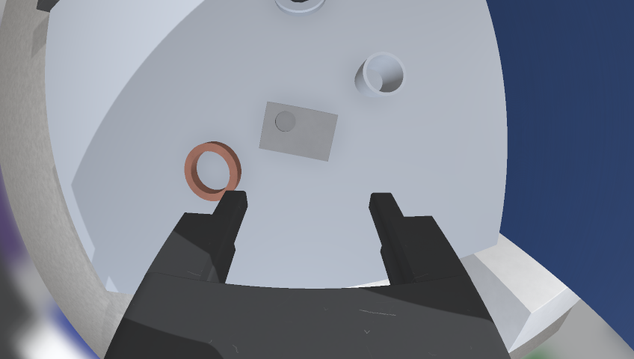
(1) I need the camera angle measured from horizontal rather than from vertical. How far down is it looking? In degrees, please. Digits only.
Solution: 74
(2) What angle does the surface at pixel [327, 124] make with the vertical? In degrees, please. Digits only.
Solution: 90
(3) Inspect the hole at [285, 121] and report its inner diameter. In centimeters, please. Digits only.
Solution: 3.2
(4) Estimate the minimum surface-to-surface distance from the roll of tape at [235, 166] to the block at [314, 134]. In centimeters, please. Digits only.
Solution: 5.0
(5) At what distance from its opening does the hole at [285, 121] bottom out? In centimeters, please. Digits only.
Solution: 0.7
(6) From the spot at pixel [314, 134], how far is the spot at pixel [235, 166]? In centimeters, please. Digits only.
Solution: 14.0
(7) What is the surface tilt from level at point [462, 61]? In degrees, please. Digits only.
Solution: 0
